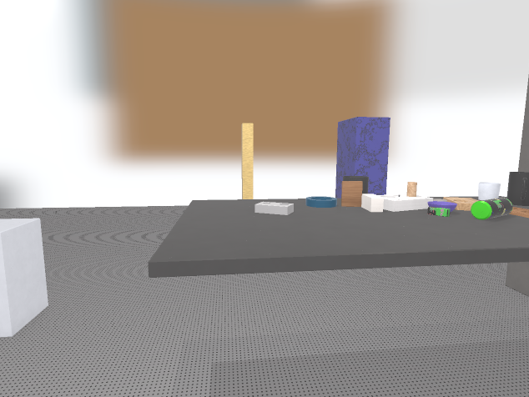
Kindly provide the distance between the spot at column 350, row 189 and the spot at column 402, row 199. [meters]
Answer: ~0.168 m.
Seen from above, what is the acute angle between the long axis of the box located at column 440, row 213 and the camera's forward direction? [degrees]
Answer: ~42°.
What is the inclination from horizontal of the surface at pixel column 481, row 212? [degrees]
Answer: ~90°.
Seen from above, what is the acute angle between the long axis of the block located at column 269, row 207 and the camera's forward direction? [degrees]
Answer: ~67°.
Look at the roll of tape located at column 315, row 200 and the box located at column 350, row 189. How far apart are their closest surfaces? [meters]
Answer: ~0.014 m.
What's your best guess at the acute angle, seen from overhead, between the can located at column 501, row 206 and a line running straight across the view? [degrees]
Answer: ~31°.
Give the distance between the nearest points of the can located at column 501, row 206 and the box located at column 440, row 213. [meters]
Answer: ~0.050 m.
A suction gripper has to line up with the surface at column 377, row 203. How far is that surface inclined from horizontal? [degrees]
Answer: ~90°.
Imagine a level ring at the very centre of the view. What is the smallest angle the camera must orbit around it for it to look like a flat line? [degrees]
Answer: ~8°.
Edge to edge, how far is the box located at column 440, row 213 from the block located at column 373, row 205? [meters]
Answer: ~0.127 m.
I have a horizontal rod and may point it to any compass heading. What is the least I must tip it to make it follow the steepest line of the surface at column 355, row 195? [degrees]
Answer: ~90°.
